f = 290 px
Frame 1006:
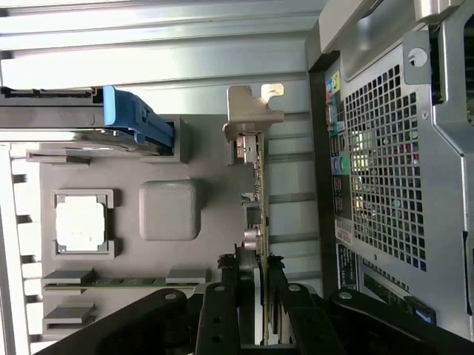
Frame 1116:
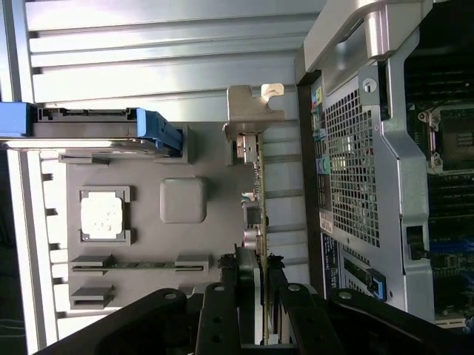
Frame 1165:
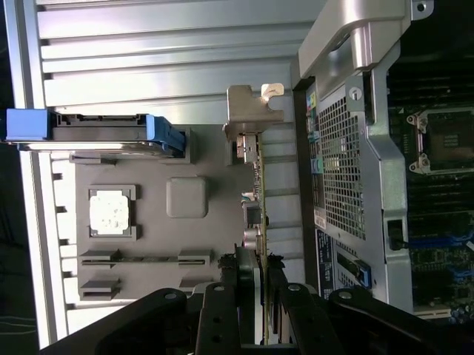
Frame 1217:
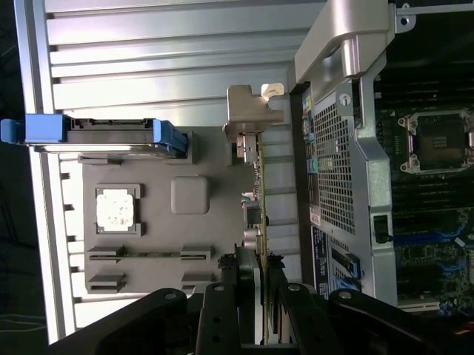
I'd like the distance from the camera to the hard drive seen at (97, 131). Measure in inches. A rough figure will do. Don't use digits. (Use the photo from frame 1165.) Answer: Eight inches
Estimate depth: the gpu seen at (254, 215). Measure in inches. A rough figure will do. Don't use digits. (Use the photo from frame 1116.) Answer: Six inches
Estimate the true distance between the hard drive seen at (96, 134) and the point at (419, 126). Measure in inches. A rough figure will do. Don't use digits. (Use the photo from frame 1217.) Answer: Fourteen inches
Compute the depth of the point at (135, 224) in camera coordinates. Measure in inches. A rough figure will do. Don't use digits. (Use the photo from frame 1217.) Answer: Fourteen inches
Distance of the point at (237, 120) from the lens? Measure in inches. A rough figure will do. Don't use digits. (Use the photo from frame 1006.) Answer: Five inches
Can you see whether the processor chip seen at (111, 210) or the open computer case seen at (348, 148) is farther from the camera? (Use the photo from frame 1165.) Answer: The processor chip
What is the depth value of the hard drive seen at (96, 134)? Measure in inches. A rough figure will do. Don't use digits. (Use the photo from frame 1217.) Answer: Eight inches
